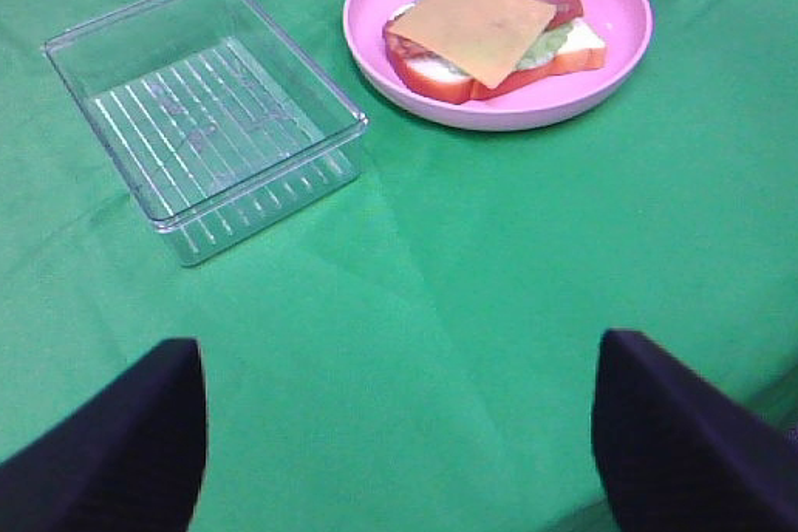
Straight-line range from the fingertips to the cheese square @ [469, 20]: 0.42 m.
